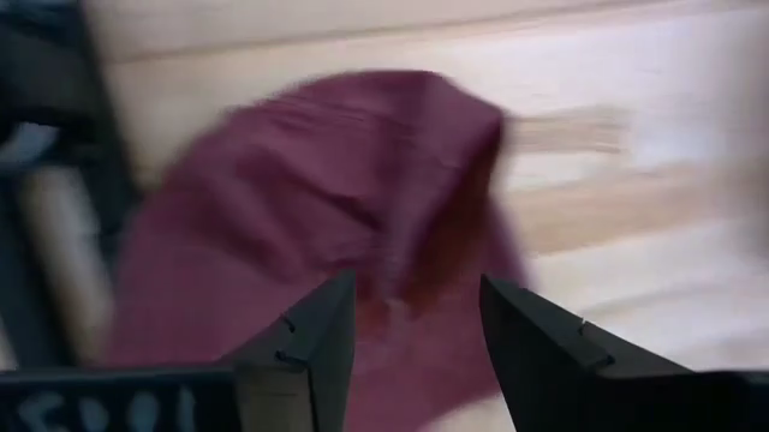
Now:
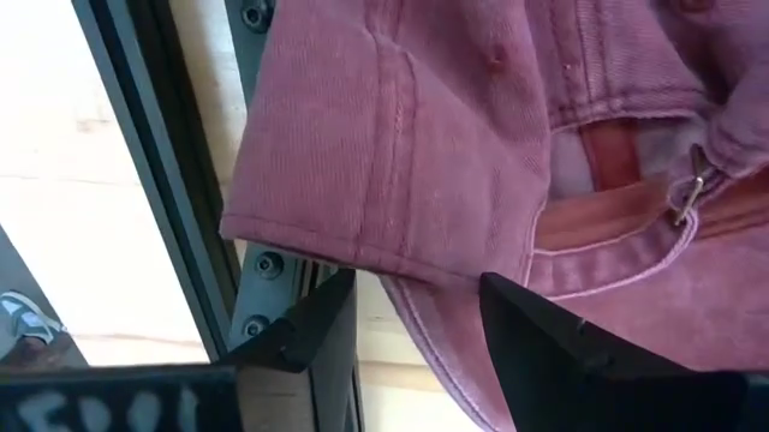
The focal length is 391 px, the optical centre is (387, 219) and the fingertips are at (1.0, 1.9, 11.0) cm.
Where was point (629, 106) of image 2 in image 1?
[344, 251]
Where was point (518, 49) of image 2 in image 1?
[271, 236]
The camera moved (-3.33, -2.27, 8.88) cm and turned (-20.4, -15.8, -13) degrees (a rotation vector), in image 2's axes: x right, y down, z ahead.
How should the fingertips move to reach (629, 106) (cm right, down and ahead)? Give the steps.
In image 1: (344, 251)
Lens distortion: small
Corrected for the turn = (344, 251) rotated by (20.4, 15.8, 13) degrees = (463, 111)
Shift in x = 463 − 629 = -166 px
Pixels from centre = 463 − 387 = 76 px
Depth = (focal length × move right − pixels from centre × move ahead) ÷ shift = (391 × (-3.33) − 76 × 8.88) ÷ (-166) = (-1302.03 − 674.88) ÷ (-166) = -1976.91 ÷ (-166) = 11.9 cm
Right of the camera = (x − centre x) × depth ÷ focal length = (629 − 387) × 11.9 ÷ 391 = 7.4 cm
Down from the camera = (y − centre y) × depth ÷ focal length = (106 − 219) × 11.9 ÷ 391 = -3.4 cm
From the fingertips = (right, down, depth) − fingertips = (7.4, -3.4, 11.9) − (1.0, 1.9, 11.0) = (6.4, -5.3, 0.9) cm
If I closed now, would that point be between the fingertips? no
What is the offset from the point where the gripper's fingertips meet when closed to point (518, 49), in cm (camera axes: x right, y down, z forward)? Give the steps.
In image 1: (271, 236)
Lens distortion: small
Corrected for the turn = (271, 236) rotated by (20.4, 15.8, 13) degrees = (394, 80)
Shift in x = 394 − 518 = -124 px
Pixels from centre = 394 − 387 = 7 px
Depth = (focal length × move right − pixels from centre × move ahead) ÷ shift = (391 × (-3.33) − 7 × 8.88) ÷ (-124) = (-1302.03 − 62.16) ÷ (-124) = -1364.19 ÷ (-124) = 11.0 cm
Right of the camera = (x − centre x) × depth ÷ focal length = (518 − 387) × 11.0 ÷ 391 = 3.7 cm
Down from the camera = (y − centre y) × depth ÷ focal length = (49 − 219) × 11.0 ÷ 391 = -4.8 cm
From the fingertips = (right, down, depth) − fingertips = (3.7, -4.8, 11.0) − (1.0, 1.9, 11.0) = (2.7, -6.7, 0.0) cm
If I closed now, would that point be between the fingertips? no
